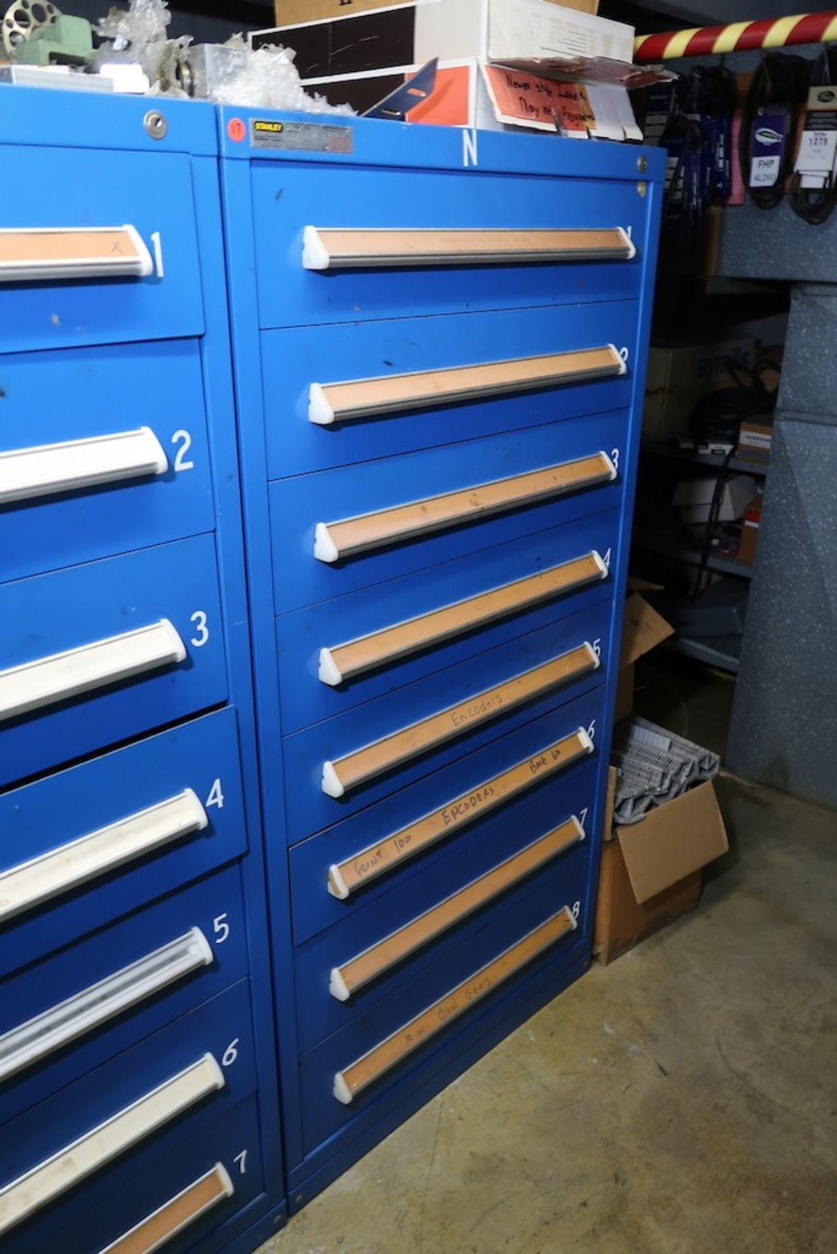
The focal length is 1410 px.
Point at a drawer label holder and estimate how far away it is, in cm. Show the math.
Location: (458, 246)
Edges: (302, 249), (634, 243)
Apparent size = √((634 - 302)² + (249 - 243)²) = 332 px
Real size ≈ 49.0 cm
Depth = focal length × real size / apparent size = 1410 × 49.0 / 332 = 208.1 cm
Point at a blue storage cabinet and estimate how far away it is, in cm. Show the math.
Location: (430, 583)
Edges: (385, 1132), (445, 132)
Apparent size = √((445 - 385)² + (1132 - 132)²) = 1002 px
Real size ≈ 164.1 cm
Depth = focal length × real size / apparent size = 1410 × 164.1 / 1002 = 230.9 cm
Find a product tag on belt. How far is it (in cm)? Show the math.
Location: (768, 145)
Edges: (760, 186), (774, 106)
Apparent size = √((774 - 760)² + (186 - 106)²) = 81 px
Real size ≈ 18.4 cm
Depth = focal length × real size / apparent size = 1410 × 18.4 / 81 = 320.3 cm
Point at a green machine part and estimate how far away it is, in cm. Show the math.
Location: (58, 44)
Edges: (16, 55), (92, 34)
Apparent size = √((92 - 16)² + (55 - 34)²) = 79 px
Real size ≈ 10.4 cm
Depth = focal length × real size / apparent size = 1410 × 10.4 / 79 = 185.6 cm
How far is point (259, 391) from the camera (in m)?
1.95
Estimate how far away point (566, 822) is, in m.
2.79
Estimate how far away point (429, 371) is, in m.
2.15
